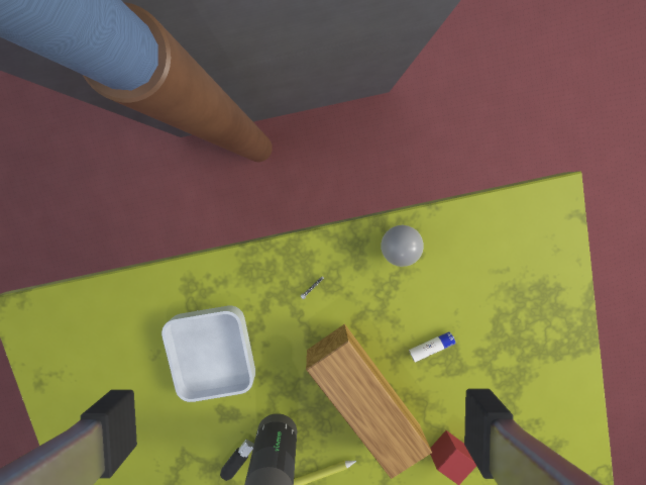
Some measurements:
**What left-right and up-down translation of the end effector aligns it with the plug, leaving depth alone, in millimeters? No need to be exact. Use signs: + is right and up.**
-96, -221

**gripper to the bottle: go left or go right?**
left

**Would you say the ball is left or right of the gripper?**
right

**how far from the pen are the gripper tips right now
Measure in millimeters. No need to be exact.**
379

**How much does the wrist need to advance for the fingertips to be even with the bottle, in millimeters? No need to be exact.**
232

